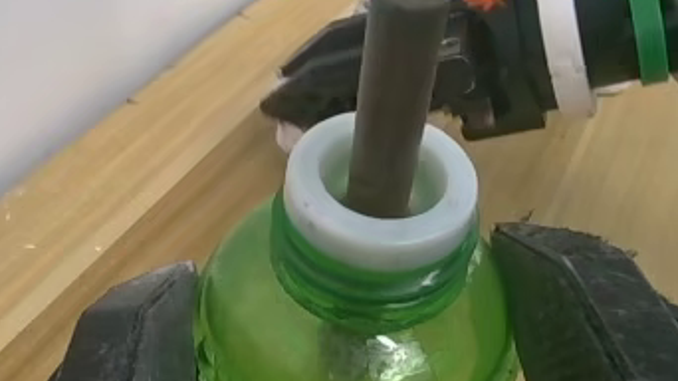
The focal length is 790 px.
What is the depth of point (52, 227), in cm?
28.0
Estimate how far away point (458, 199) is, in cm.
8.4
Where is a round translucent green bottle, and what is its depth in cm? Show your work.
Position in the image: (357, 364)
Endpoints: (199, 353), (505, 295)
Span in pixels = √((505 − 199)² + (353 − 295)²) = 311 px
Real span ≈ 3.8 cm
Distance from the camera = focal length × real span / span in pixels = 790 × 3.8 / 311 = 9.7 cm
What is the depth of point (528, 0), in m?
0.237
